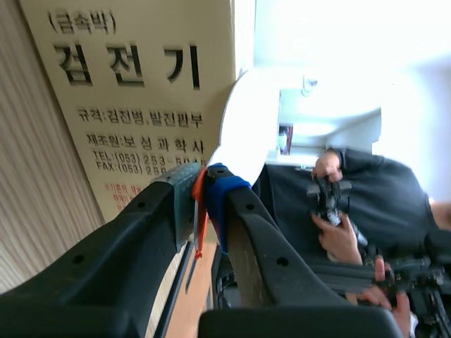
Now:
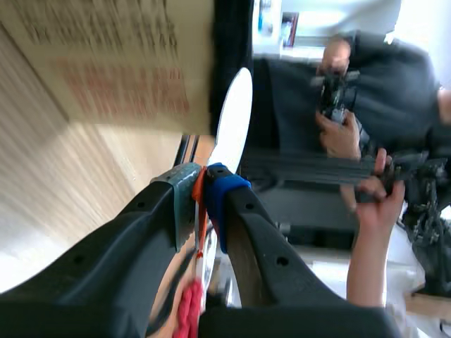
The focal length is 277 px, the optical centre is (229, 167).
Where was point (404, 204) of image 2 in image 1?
[413, 316]
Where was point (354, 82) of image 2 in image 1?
[347, 190]
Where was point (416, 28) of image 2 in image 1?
[398, 141]
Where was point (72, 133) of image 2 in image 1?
hidden
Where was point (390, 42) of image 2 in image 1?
[375, 155]
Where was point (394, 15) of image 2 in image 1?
[376, 130]
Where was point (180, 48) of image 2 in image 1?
hidden
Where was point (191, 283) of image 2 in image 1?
out of view
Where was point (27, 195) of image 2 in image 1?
hidden
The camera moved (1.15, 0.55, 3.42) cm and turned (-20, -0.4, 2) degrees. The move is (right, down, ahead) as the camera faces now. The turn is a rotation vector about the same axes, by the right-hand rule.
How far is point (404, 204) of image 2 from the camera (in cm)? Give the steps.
In image 1: (413, 316)
Lens distortion: small
Without the rotation = (413, 316) rotated by (20, 0.4, -2) degrees = (399, 202)
Disparity in x = 399 - 404 = -5 px, too small to triangulate
Estimated depth ≈ 56.7 cm
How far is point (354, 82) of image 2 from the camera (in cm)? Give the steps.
In image 1: (347, 190)
Lens distortion: small
Without the rotation = (347, 190) rotated by (20, 0.4, -2) degrees = (353, 87)
Disparity in y = 87 - 82 = 5 px, too small to triangulate
Estimated depth ≈ 82.6 cm
